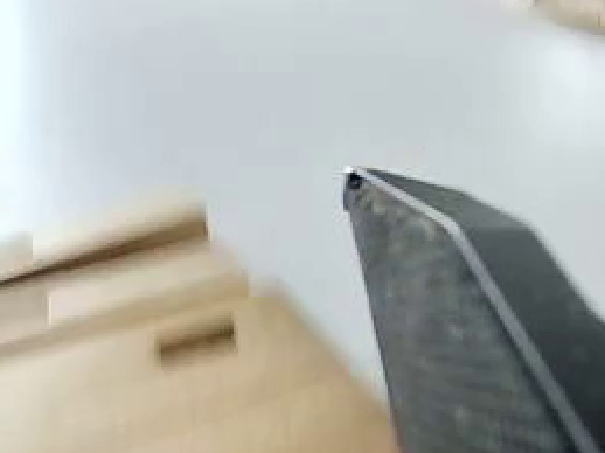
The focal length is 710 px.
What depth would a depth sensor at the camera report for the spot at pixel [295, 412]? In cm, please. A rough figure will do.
28
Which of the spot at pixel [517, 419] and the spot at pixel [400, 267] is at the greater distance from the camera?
spot at pixel [400, 267]
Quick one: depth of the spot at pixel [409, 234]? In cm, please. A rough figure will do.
9
